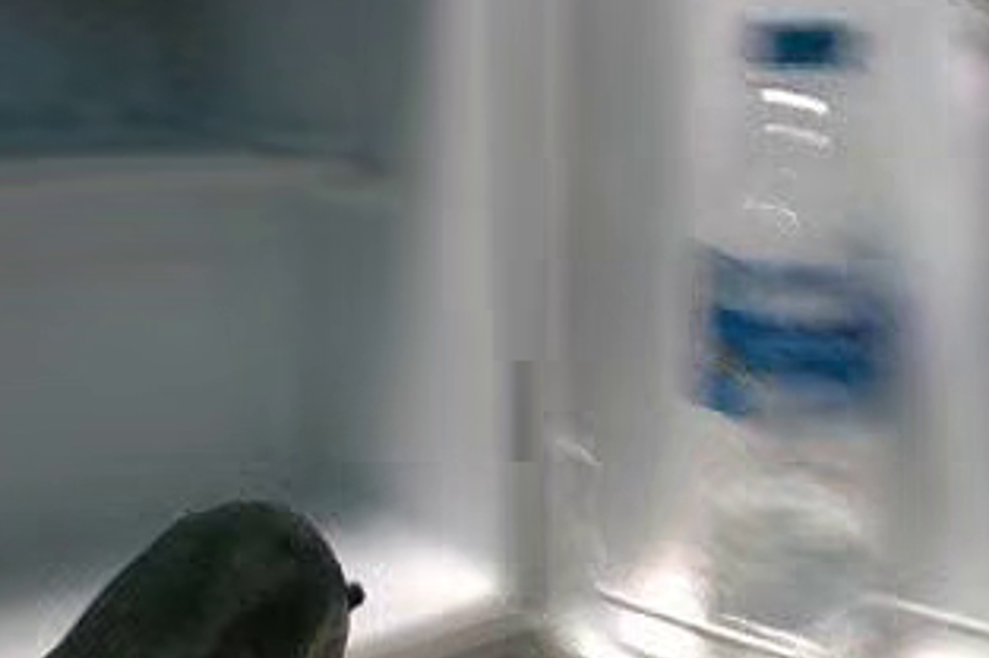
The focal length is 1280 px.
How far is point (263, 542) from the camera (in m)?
0.088
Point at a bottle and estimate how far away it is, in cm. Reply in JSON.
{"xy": [794, 371], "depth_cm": 39.7}
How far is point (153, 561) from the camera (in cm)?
8.3
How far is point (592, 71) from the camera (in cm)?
42.2
